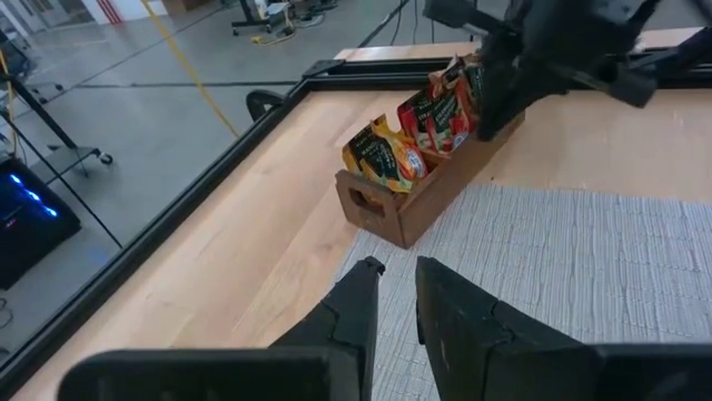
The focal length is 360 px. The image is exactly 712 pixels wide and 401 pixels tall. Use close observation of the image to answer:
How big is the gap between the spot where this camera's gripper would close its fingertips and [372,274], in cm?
2.0

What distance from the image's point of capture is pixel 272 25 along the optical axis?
4.21m

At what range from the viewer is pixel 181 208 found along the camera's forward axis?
0.43 meters

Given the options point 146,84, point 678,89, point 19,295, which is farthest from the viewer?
point 146,84

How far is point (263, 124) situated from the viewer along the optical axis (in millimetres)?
542

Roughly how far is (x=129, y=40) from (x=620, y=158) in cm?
616.7

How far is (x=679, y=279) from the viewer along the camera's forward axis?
0.25 meters

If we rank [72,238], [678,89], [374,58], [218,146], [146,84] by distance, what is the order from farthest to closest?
[146,84] → [218,146] → [72,238] → [374,58] → [678,89]

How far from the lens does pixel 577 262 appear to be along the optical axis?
280mm

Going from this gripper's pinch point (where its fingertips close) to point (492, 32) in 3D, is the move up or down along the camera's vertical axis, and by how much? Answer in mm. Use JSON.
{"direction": "up", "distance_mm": 150}

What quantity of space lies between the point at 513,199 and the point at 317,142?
26.9 cm

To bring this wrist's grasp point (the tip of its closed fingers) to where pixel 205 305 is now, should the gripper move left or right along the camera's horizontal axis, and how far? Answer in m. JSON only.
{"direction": "left", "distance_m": 0.150}

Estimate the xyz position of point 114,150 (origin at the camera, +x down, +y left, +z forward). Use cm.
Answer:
(-40.9, 189.4, 276.2)

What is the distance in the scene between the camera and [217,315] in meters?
0.32

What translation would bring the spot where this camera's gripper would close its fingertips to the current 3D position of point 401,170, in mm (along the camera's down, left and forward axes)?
(-48, -26, 204)

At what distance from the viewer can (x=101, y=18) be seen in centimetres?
535.6

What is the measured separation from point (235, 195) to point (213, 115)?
2.70 meters

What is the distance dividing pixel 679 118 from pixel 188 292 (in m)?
0.53

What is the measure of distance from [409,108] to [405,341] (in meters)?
0.21

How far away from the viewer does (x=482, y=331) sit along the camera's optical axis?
0.06 metres

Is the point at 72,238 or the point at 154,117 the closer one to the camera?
the point at 72,238

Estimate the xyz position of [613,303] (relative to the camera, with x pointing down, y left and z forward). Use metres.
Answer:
(0.070, -0.178, 0.250)

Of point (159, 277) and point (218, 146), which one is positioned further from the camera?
point (218, 146)

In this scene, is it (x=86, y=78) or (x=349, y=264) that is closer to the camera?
(x=349, y=264)

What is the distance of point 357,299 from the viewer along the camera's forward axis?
0.250 ft

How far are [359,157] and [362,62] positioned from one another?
0.38 m

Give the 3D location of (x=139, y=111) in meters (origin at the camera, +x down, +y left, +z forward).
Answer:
(-0.838, 2.000, 3.259)
